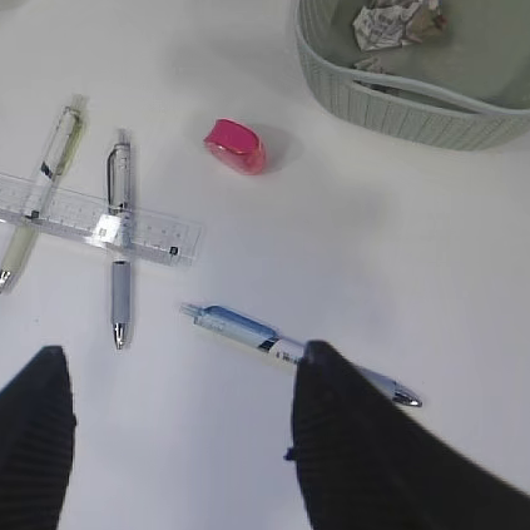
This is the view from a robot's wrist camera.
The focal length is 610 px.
tool tip to the blue-grey pen near 222,321 along axis:
221 mm
distance from fingertips to the pink sharpener:
270 mm
the blue-grey pen near 222,321 L-R distance from jaws:
right 31 mm
